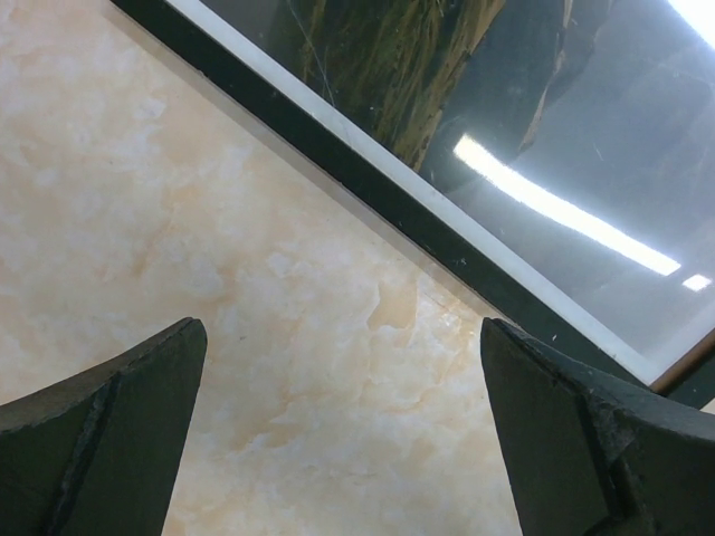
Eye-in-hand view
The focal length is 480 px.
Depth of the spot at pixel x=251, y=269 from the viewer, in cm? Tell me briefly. The distance between the lens and the spot at pixel x=251, y=269 is 31.2 cm.
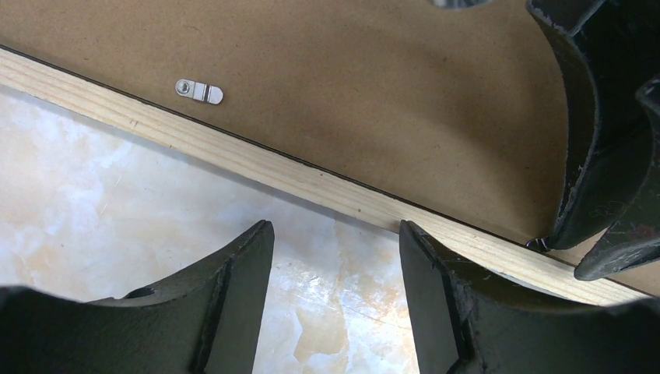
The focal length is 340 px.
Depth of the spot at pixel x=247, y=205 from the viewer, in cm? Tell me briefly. The distance between the lens and the spot at pixel x=247, y=205 is 17.2 cm.
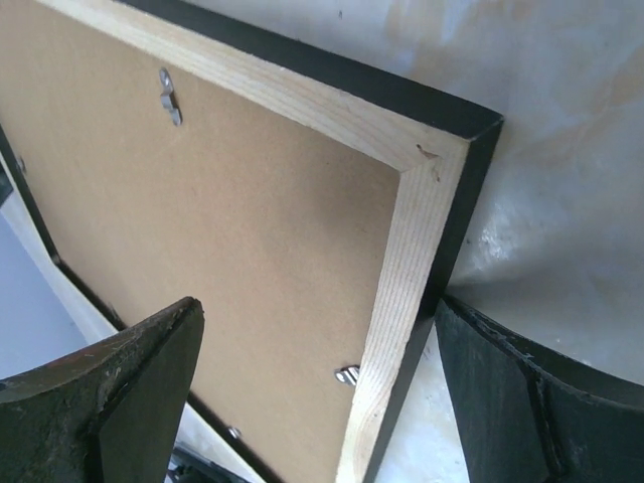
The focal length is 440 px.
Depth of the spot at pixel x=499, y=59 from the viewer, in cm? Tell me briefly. The distance between the lens and the spot at pixel x=499, y=59 is 10.2 cm.
